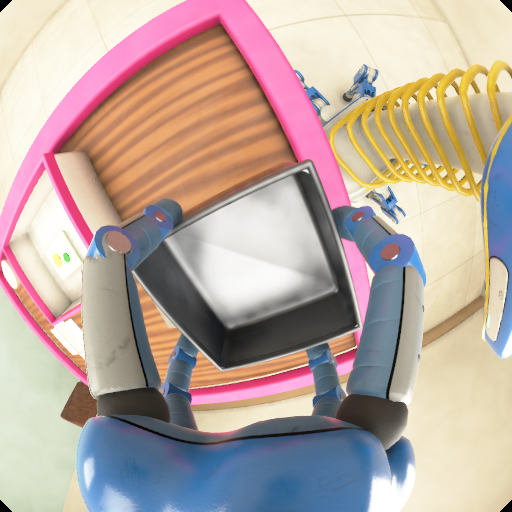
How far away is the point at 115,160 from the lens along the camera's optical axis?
0.249m

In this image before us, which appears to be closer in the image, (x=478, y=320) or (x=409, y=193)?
(x=409, y=193)

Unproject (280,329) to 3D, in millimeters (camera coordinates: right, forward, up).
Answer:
(21, 171, -62)

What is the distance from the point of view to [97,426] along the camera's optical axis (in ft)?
0.075

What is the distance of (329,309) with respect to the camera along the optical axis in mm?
164

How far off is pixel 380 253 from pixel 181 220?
0.304ft

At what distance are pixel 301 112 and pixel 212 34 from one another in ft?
0.576

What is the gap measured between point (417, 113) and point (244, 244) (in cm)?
49.5

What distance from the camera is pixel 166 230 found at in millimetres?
89

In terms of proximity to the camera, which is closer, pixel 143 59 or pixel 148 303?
pixel 143 59

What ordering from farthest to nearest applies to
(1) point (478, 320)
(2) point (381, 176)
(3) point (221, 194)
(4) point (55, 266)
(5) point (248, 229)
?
(1) point (478, 320)
(2) point (381, 176)
(4) point (55, 266)
(5) point (248, 229)
(3) point (221, 194)

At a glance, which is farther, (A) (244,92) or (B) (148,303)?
(B) (148,303)

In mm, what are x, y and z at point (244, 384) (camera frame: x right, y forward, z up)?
(-28, 461, -318)

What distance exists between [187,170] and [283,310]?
215 millimetres

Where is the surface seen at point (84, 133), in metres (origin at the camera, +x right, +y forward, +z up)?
(-0.276, 0.223, 0.197)

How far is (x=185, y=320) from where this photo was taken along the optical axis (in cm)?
14.6

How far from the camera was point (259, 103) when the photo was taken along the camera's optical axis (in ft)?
0.723

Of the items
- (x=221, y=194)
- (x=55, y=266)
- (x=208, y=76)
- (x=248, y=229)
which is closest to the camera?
(x=221, y=194)

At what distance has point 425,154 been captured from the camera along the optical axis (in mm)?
316

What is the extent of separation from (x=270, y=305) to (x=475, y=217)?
1808 mm

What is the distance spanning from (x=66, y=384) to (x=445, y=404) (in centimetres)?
339.4

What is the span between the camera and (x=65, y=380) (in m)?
1.282

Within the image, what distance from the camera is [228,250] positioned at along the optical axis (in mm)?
162
